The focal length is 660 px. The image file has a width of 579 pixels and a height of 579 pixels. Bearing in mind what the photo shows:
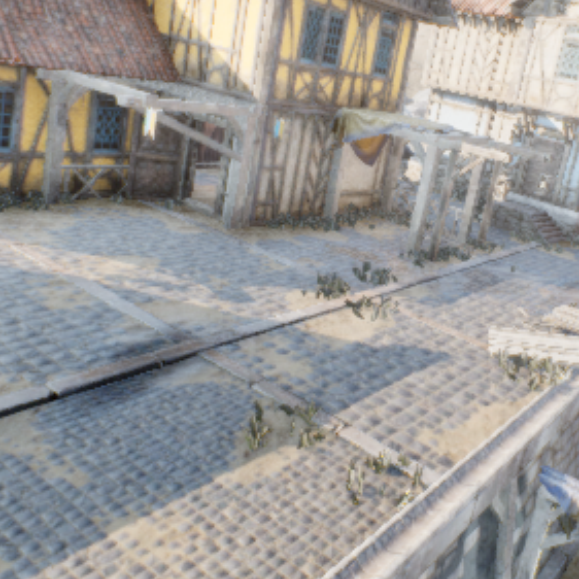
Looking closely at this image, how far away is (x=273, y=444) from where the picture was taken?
25.8 ft

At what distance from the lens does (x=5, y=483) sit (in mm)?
6845

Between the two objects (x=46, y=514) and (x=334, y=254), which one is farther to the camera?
(x=334, y=254)

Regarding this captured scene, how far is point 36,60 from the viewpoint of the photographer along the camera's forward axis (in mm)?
13942

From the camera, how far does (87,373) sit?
8676 millimetres

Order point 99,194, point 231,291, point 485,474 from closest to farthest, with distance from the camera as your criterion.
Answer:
point 485,474 < point 231,291 < point 99,194

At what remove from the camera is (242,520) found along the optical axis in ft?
21.8

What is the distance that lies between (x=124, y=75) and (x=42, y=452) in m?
10.3

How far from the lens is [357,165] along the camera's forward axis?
1844 cm

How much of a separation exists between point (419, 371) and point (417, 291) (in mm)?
3770

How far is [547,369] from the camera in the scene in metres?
10.5

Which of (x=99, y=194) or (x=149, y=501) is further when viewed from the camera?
(x=99, y=194)

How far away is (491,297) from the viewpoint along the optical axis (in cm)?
1384

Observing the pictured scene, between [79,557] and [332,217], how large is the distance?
41.5 ft

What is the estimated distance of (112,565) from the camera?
6.02 meters

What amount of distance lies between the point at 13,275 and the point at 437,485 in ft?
24.9

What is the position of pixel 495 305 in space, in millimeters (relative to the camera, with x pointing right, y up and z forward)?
(4339, -328, 13367)

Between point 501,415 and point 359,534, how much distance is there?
11.1 ft

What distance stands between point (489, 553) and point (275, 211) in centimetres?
999

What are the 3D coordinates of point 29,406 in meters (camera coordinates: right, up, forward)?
(-2.72, -1.21, 8.00)

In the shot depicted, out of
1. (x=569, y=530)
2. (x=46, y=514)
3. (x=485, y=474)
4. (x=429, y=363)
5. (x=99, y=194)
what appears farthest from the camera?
(x=99, y=194)

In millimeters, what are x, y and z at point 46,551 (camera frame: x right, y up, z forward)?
(-1892, -2077, 6112)

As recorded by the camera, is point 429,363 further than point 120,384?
Yes
